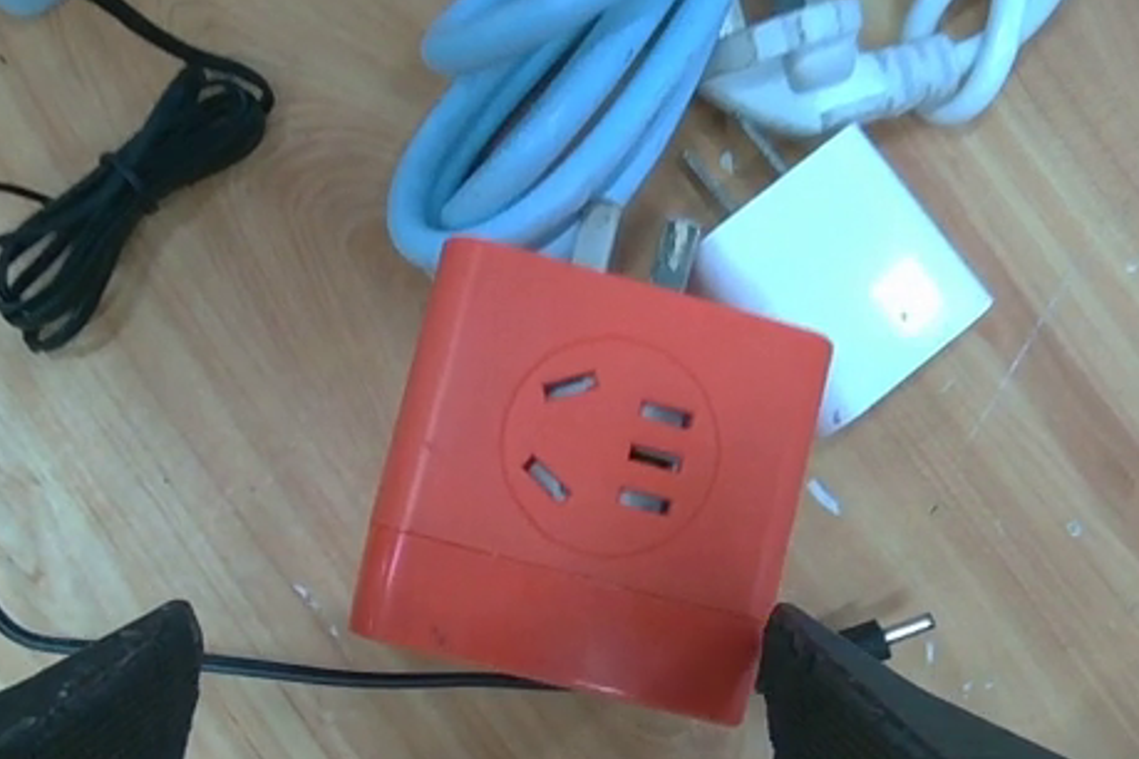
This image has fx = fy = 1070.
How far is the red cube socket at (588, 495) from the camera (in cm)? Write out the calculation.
True size: about 5.7 cm
Endpoints: (542, 680), (642, 283)
Size in pixels = sqrt((642 - 542)^2 + (680 - 283)^2) = 409 px
Depth = focal length * true size / size in pixels = 1070 * 5.7 / 409 = 14.9 cm
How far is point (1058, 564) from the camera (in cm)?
21.9
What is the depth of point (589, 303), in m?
0.150
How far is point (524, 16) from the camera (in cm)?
17.1
